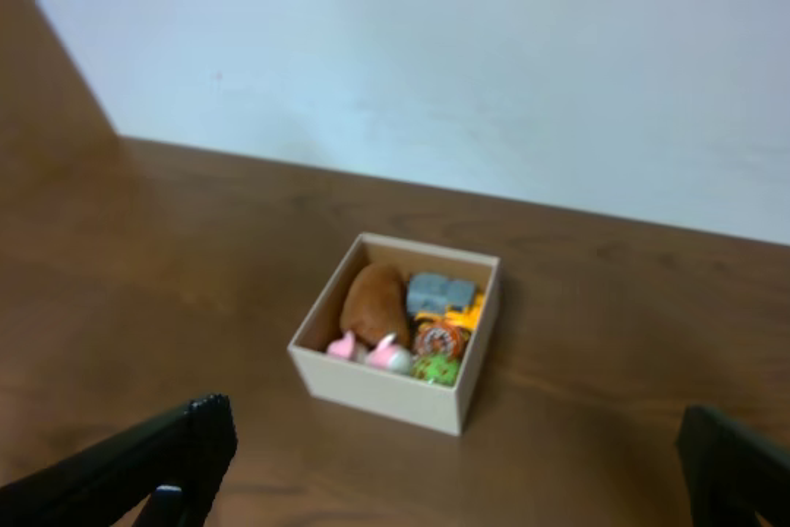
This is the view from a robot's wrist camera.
Given a 14 cm finger opening, is the brown plush toy located at [373, 316] narrow enough? Answer: Yes.
From the pink toy located at [389, 357] to the brown plush toy located at [373, 316]: what is the 3D move in camera-relative left/right, up/down and forward/back? Answer: Left by 2.1 cm / up by 4.5 cm / forward by 1.7 cm.
